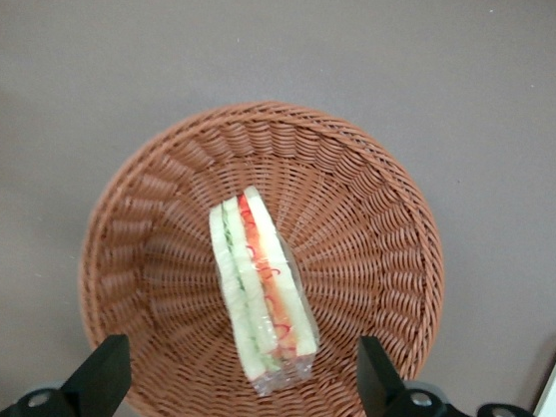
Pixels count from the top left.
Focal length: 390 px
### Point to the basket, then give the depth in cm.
column 153, row 195, 32.8 centimeters

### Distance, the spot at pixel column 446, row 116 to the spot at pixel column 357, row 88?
8.7 centimeters

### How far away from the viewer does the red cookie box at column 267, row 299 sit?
I don't see the red cookie box anywhere in the frame.

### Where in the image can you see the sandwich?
column 263, row 294

